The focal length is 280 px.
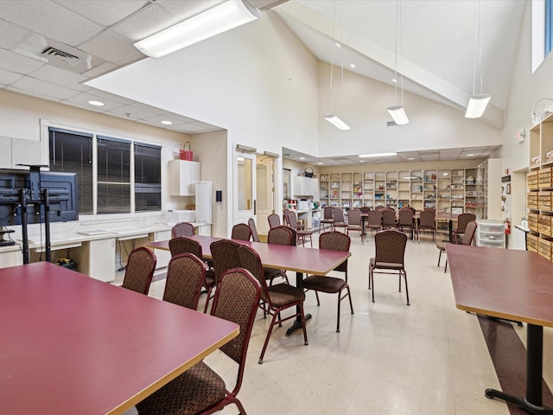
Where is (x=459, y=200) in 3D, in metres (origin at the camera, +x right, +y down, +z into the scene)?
(6.54, -0.26, 9.97)

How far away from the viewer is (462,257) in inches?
108

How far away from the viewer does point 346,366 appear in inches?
89.4

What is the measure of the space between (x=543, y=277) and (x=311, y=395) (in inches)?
74.7

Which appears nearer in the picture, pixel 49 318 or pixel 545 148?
pixel 49 318

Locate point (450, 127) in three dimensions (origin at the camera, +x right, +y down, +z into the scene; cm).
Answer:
(497, -228, 795)

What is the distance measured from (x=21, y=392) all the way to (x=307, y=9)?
7152mm

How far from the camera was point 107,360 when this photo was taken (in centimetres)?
110

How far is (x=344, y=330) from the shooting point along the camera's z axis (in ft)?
9.43

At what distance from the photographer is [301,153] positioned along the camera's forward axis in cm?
894

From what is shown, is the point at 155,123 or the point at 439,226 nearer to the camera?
the point at 155,123

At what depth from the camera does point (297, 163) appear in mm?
10727

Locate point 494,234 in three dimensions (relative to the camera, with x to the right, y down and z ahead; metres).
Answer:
(4.56, 0.57, 5.82)

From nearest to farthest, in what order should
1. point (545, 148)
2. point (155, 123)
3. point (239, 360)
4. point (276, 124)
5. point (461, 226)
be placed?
point (239, 360)
point (545, 148)
point (155, 123)
point (461, 226)
point (276, 124)

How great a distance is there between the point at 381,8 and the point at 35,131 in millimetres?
6118

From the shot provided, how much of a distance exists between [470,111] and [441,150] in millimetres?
3841

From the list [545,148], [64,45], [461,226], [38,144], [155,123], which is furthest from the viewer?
[461,226]

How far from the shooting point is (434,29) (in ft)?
17.3

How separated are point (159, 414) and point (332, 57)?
9.94 metres

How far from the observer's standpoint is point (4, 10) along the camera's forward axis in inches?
84.0

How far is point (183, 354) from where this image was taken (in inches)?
44.9

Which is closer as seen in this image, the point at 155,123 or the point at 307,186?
the point at 155,123

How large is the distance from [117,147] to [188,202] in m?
1.84
